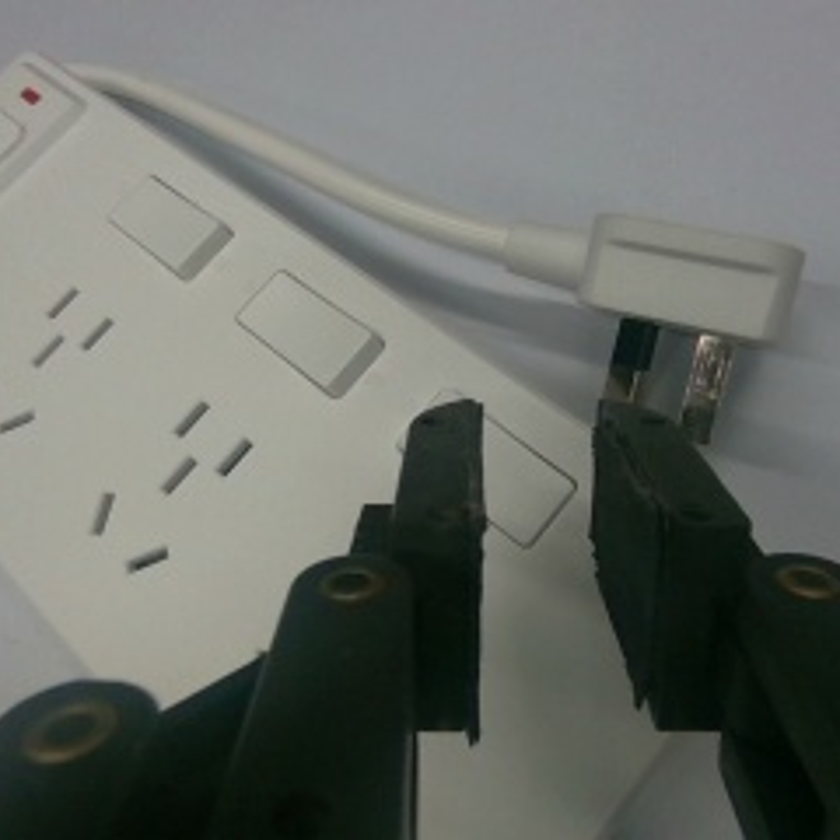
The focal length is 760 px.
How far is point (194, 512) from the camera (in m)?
0.135
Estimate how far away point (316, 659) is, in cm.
6.1
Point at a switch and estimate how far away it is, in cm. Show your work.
Location: (180, 236)
Edges: (151, 250), (189, 204)
Size in pixels = √((189 - 151)² + (250 - 204)²) = 60 px
True size ≈ 1.3 cm
Distance = focal length · true size / size in pixels = 760 · 1.3 / 60 = 16.5 cm
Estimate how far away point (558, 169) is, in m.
0.176
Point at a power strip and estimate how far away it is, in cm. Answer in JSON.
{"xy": [145, 376], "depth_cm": 14.8}
